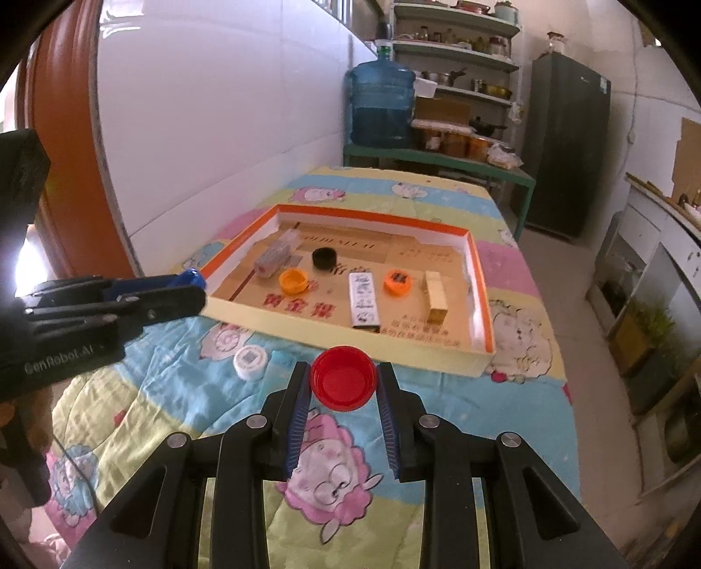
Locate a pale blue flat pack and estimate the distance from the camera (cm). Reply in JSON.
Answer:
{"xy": [281, 363], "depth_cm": 21.0}

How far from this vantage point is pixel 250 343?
0.23m

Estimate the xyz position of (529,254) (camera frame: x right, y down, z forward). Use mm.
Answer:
(1167, -287, 1411)

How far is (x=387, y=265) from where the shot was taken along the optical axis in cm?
32.4

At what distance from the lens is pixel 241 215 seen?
47.3 centimetres

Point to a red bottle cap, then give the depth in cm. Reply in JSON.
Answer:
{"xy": [344, 383], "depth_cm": 11.5}

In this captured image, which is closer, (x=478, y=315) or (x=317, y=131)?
(x=478, y=315)

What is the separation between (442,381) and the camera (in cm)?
20.8

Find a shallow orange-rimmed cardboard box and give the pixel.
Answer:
(351, 339)

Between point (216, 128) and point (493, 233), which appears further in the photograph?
point (493, 233)

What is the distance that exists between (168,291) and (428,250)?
1.066 feet

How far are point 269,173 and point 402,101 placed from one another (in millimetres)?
726

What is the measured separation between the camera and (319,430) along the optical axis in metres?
0.18

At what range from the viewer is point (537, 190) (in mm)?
1507

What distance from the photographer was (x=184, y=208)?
1.104 ft

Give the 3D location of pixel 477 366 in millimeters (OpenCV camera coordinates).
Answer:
(108, 55, 198)

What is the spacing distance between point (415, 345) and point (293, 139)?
0.62 m

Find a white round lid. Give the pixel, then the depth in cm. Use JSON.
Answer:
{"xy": [250, 361], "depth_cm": 20.8}

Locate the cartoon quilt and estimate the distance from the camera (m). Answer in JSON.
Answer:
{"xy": [438, 394], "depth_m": 0.198}

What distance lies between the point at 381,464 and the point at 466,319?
0.17m

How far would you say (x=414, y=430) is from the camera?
7.2 cm

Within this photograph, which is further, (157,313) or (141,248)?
(141,248)
